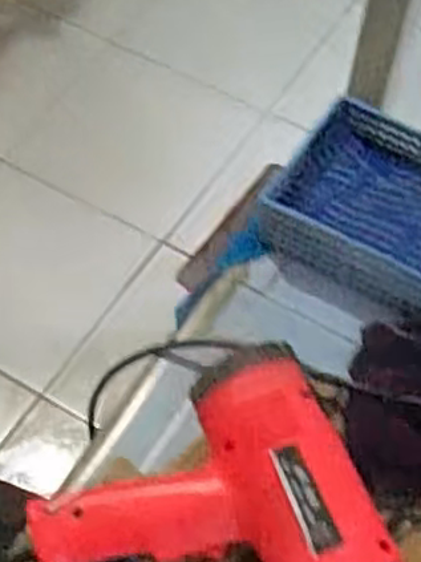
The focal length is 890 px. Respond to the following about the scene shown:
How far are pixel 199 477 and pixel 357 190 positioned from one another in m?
0.274

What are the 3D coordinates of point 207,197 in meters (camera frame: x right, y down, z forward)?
(-0.008, -0.165, 1.882)

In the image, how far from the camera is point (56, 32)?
2067mm

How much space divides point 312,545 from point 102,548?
12.7 centimetres

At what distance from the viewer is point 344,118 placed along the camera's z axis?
2.223 ft

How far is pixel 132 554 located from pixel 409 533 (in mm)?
170

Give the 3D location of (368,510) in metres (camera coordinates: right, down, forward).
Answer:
(0.087, 0.127, 0.486)

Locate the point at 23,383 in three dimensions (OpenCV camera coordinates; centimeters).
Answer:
(-34.0, 18.6, 159.3)

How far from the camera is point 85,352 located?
62.36 inches

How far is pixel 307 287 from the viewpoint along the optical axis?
657 millimetres

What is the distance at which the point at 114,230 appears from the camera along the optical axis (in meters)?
1.804

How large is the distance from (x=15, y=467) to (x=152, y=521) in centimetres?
103.0

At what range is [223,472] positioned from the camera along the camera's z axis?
50.5cm

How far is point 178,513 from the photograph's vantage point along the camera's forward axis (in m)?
0.505

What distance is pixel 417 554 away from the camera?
534mm

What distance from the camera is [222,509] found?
50.1 centimetres
